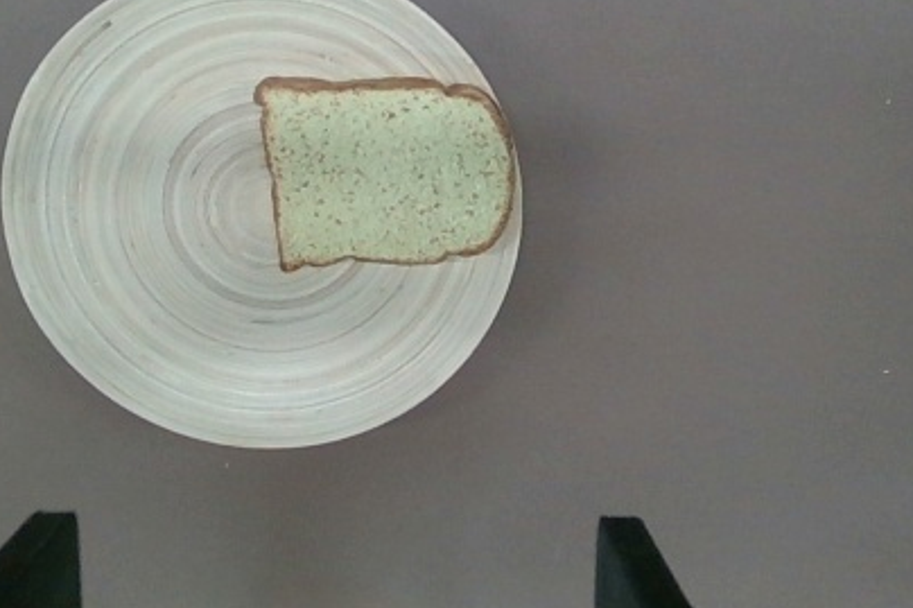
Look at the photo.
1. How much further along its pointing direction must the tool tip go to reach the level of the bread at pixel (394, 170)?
about 34 centimeters
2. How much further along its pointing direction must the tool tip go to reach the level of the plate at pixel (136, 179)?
about 36 centimeters
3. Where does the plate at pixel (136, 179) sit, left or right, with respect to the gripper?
left
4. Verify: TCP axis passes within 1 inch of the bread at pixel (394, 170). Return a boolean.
false
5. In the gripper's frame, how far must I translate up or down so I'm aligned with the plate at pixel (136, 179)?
up: 4 centimeters
